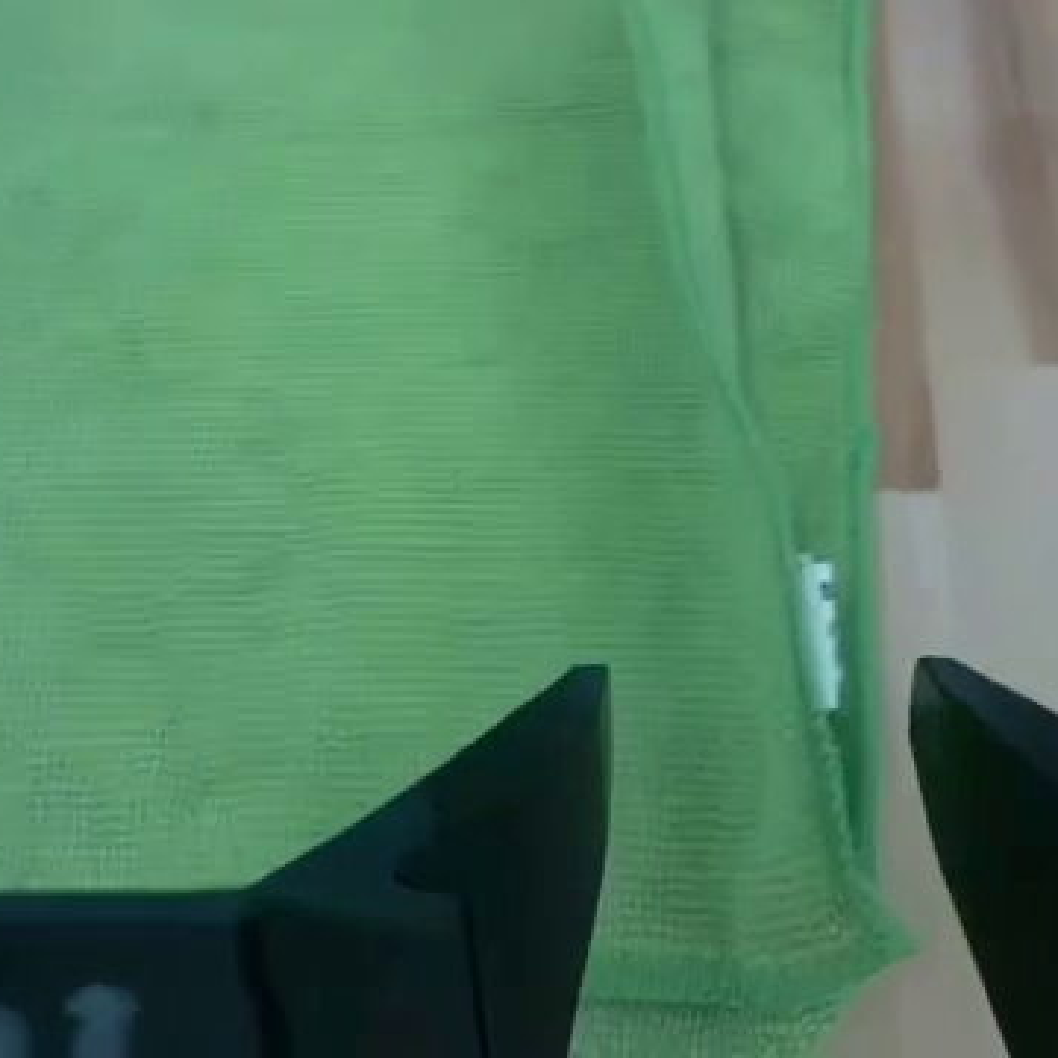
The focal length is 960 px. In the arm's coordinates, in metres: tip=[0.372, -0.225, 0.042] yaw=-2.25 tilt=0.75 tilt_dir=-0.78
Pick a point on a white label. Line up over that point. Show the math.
White label: at (818, 624)
Where the gripper would land: (708, 768)
Error right in the image ≈ 0.019 m
Error up in the image ≈ 0.024 m
Image right, in the arm's axes = (cos(yaw), sin(yaw)) = (cos(-2.25), sin(-2.25)) = (-0.628, -0.778)
Image up, in the arm's axes = (-sin(yaw), cos(yaw)) = (0.778, -0.628)
Move = error right · image right + error up · image up = 0.019 · (-0.628, -0.778) + 0.024 · (0.778, -0.628) = (0.007, -0.030) m
Target = tip + move = (0.372, -0.225) + (0.007, -0.030) = (0.379, -0.255) m
Length of the move = √(0.007² + (-0.030)²) = 0.031 m
Lined up before moving (within 0.02 m)? 0.031 ≥ 0.02, so no
